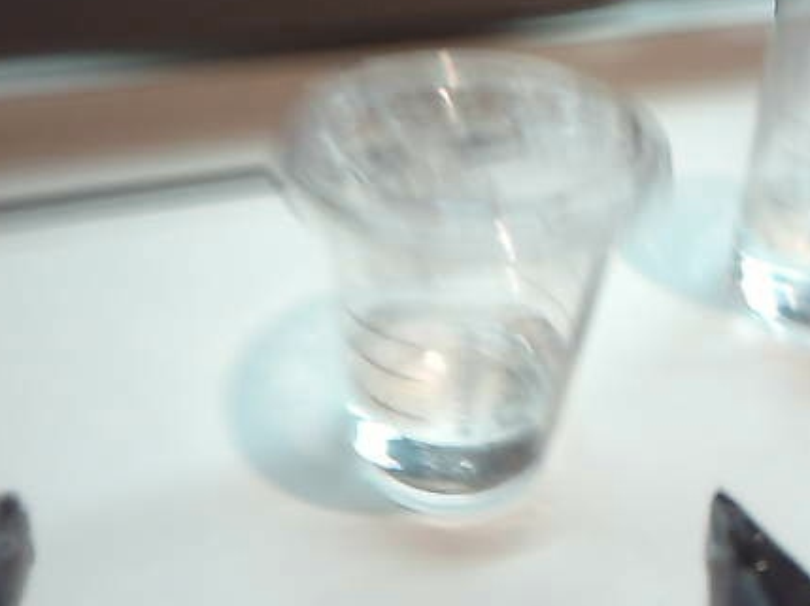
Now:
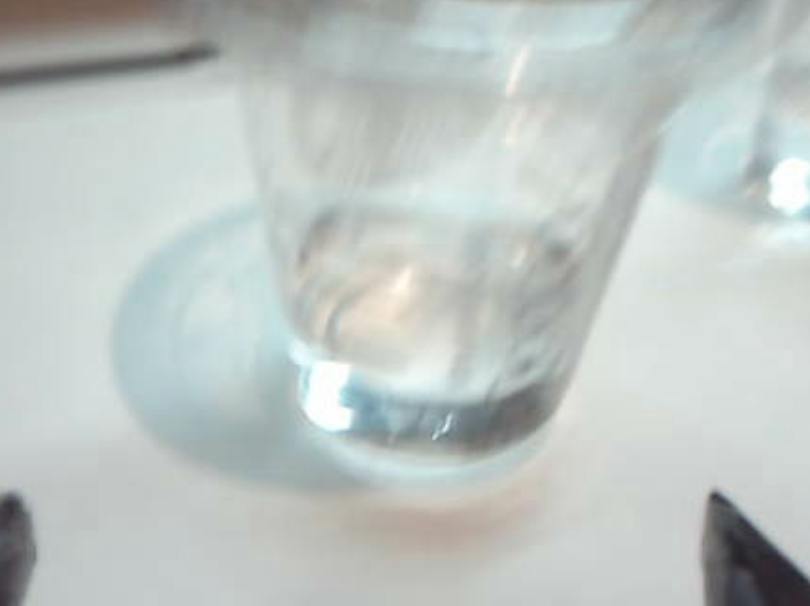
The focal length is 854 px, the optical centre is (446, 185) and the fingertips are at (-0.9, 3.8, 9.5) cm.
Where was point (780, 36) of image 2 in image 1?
[750, 156]
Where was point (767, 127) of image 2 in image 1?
[739, 236]
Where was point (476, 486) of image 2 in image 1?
[483, 512]
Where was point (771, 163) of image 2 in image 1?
[743, 266]
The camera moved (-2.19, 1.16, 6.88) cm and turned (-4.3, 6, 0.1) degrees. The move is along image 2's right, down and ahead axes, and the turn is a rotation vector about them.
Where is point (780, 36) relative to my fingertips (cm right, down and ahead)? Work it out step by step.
Match in image 1: (750, 156)
Lens distortion: small
With the camera's turn undone = (750, 156) rotated by (4.3, -6, -0.1) degrees = (654, 93)
Shift in x = 654 - 780 = -126 px
Pixels from centre = 654 - 446 = 208 px
Depth = (focal length · move right - pixels from centre · move ahead) / shift = (854 · (-2.19) - 208 · 6.88) / (-126) = (-1870.26 - 1431.04) / (-126) = -3301.3 / (-126) = 26.2 cm
Right of the camera = (x - centre x) · depth / focal length = (780 - 446) · 26.2 / 854 = 10.2 cm
Down from the camera = (y - centre y) · depth / focal length = (36 - 185) · 26.2 / 854 = -4.6 cm
Offset = (right, down, depth) - fingertips = (10.2, -4.6, 26.2) - (-0.9, 3.8, 9.5) = (11.1, -8.4, 16.7) cm
Between the fingers? no
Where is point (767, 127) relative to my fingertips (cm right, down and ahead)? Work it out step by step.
Match in image 1: (739, 236)
Lens distortion: small
With the camera's turn undone = (739, 236) rotated by (4.3, -6, -0.1) degrees = (642, 171)
Shift in x = 642 - 767 = -125 px
Pixels from centre = 642 - 446 = 196 px
Depth = (focal length · move right - pixels from centre · move ahead) / shift = (854 · (-2.19) - 196 · 6.88) / (-125) = (-1870.26 - 1348.48) / (-125) = -3218.74 / (-125) = 25.7 cm
Right of the camera = (x - centre x) · depth / focal length = (767 - 446) · 25.7 / 854 = 9.7 cm
Down from the camera = (y - centre y) · depth / focal length = (127 - 185) · 25.7 / 854 = -1.7 cm
Offset = (right, down, depth) - fingertips = (9.7, -1.7, 25.7) - (-0.9, 3.8, 9.5) = (10.6, -5.5, 16.2) cm
Between the fingers? no
